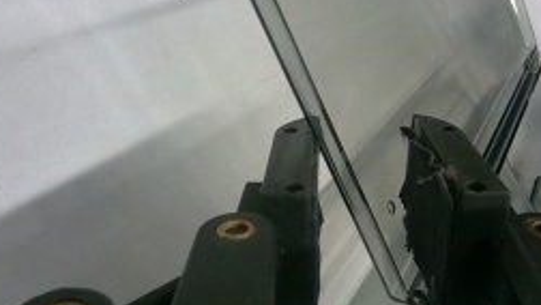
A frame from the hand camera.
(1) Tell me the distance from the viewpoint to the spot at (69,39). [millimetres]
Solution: 121 millimetres
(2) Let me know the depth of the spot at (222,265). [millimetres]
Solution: 65 millimetres
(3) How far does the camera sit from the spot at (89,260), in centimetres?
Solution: 10.7 centimetres
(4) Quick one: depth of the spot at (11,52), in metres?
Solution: 0.112 metres
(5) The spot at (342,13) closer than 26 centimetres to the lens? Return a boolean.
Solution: true
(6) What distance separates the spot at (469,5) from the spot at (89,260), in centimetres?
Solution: 21.2 centimetres
